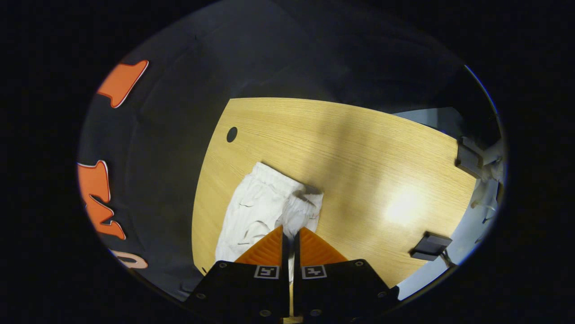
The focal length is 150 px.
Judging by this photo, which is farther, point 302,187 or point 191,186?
point 191,186

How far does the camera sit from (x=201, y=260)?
17.84 inches

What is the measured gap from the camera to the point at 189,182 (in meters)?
0.467

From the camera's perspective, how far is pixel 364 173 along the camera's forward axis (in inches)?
8.44

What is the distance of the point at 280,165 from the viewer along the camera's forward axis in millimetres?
306

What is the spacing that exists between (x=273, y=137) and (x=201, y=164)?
362mm

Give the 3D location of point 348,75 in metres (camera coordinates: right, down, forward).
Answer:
(0.298, -0.508, 0.537)

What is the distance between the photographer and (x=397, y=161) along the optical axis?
18.5cm

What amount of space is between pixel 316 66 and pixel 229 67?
368 mm

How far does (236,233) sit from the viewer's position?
32.8 centimetres

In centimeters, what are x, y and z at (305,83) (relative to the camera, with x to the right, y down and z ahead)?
(7.9, -42.9, 56.1)

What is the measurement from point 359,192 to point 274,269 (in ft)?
0.639

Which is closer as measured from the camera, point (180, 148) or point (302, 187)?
point (302, 187)

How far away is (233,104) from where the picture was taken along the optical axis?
48.3cm

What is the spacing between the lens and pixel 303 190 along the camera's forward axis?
0.256m

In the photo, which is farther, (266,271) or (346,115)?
(346,115)

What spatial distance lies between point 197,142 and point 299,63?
54.7cm

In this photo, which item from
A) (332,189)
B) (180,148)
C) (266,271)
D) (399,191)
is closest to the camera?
(266,271)

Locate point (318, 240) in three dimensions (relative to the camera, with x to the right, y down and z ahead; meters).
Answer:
(0.026, 0.074, 0.107)

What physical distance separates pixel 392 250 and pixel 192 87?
0.668 m

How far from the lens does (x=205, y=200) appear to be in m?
0.452

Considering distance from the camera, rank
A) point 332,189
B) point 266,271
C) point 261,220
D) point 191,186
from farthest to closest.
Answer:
point 191,186 > point 261,220 > point 332,189 > point 266,271

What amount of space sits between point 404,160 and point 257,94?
1.994 feet
